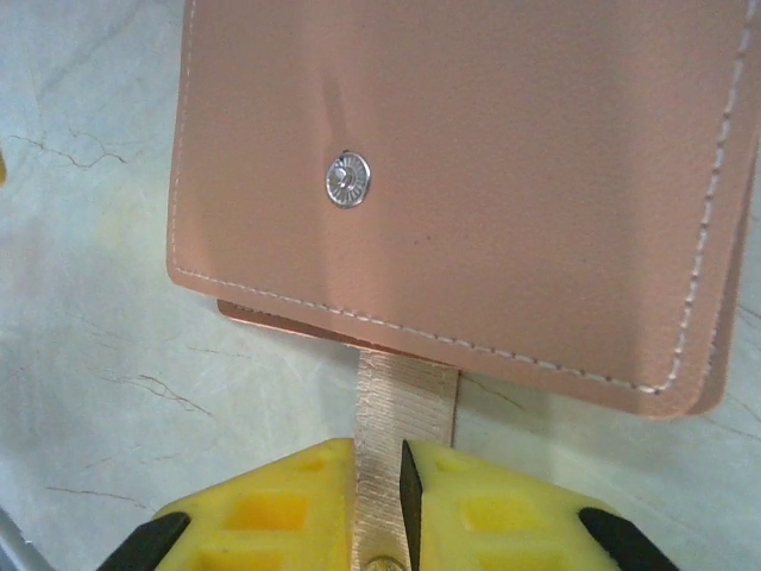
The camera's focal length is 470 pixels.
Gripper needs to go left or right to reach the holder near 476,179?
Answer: Right, judging by the image.
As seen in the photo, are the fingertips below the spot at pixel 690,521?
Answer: No.
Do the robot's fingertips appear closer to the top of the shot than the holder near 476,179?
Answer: No.
